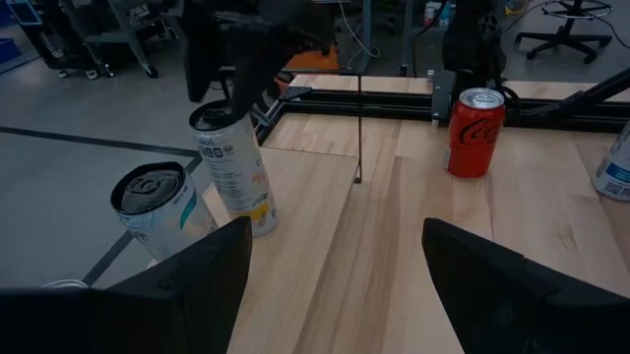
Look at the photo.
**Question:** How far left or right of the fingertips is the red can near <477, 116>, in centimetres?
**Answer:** 19.5cm right

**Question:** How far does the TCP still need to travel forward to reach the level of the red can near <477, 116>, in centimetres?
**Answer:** approximately 31.5cm

